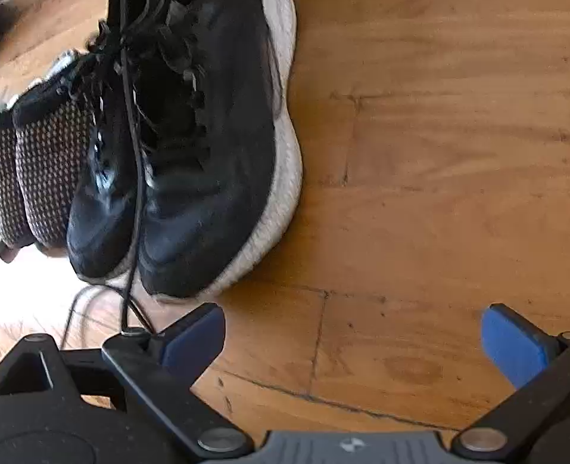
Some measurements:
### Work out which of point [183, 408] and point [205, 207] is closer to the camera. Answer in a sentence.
Between point [205, 207] and point [183, 408], the nearer to the camera turns out to be point [183, 408].

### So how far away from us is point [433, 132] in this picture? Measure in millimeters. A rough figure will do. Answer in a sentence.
Point [433, 132] is at a depth of 261 mm.

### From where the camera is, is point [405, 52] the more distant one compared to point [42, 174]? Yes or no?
no

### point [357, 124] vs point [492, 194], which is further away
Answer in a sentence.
Ranking point [357, 124] and point [492, 194] by depth, the farther comes out as point [357, 124].

